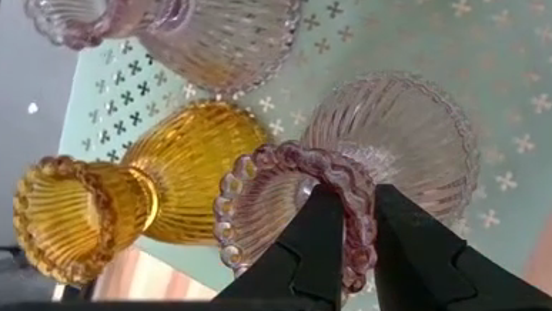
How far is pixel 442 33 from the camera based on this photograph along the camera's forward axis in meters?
0.174

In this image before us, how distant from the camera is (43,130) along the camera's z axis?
1639mm

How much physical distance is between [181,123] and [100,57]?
2.86 inches

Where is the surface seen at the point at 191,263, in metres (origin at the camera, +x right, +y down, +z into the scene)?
(-0.041, 0.053, 0.235)

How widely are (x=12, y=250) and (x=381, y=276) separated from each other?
1.998 metres

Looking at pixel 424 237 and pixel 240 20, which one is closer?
pixel 424 237

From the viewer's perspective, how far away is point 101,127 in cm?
24.5

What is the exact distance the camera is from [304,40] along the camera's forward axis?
0.197m

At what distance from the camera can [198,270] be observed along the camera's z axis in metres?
0.234

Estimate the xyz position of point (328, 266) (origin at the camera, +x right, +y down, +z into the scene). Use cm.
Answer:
(0.8, 1.6, 6.8)

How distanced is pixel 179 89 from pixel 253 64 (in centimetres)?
4.9

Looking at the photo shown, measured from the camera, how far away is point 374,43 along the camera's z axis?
18.5 cm

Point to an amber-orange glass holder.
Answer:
(131, 197)

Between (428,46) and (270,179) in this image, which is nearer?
(270,179)

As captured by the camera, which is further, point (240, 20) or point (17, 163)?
point (17, 163)

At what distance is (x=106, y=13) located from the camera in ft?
0.431

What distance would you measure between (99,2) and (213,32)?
48 millimetres

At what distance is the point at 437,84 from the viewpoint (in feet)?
0.581
